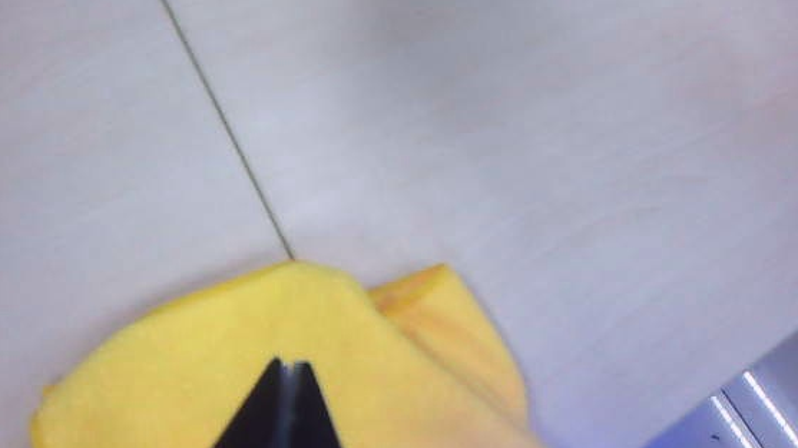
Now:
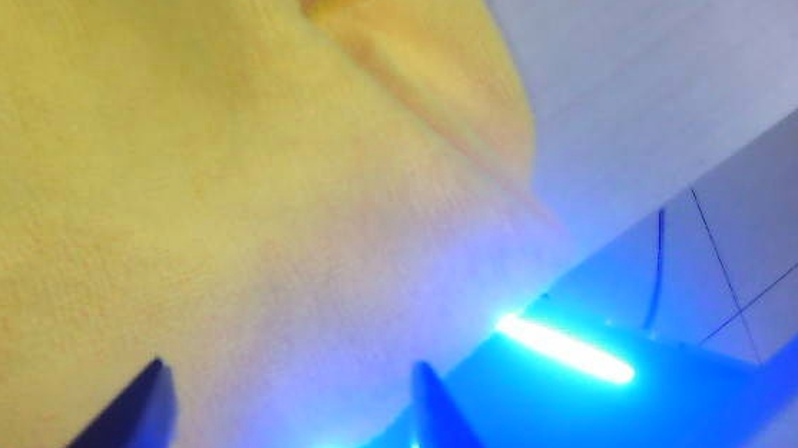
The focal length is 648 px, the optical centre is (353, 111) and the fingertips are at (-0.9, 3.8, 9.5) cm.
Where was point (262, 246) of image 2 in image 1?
out of view
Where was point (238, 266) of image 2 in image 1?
out of view
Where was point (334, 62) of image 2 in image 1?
[398, 343]
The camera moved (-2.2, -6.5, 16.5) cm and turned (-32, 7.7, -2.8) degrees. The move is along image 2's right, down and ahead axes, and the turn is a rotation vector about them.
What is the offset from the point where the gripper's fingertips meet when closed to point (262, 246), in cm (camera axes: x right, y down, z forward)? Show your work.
In image 1: out of view, so can't triangulate
Depth by eye ≈ 19.0 cm
Right of the camera = (x - centre x) × depth / focal length = (262 - 353) × 19.0 / 648 = -2.7 cm
Down from the camera = (y - centre y) × depth / focal length = (246 - 111) × 19.0 / 648 = 4.0 cm
Offset = (right, down, depth) - fingertips = (-2.7, 4.0, 19.0) - (-0.9, 3.8, 9.5) = (-1.8, 0.2, 9.5) cm
If I closed now, would that point be between the fingertips? no
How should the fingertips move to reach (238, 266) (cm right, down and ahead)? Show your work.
In image 1: out of view, so can't triangulate
Depth by eye ≈ 18.8 cm
Right of the camera = (x - centre x) × depth / focal length = (238 - 353) × 18.8 / 648 = -3.3 cm
Down from the camera = (y - centre y) × depth / focal length = (266 - 111) × 18.8 / 648 = 4.5 cm
Offset = (right, down, depth) - fingertips = (-3.3, 4.5, 18.8) - (-0.9, 3.8, 9.5) = (-2.4, 0.7, 9.3) cm
If I closed now, would that point be between the fingertips? no
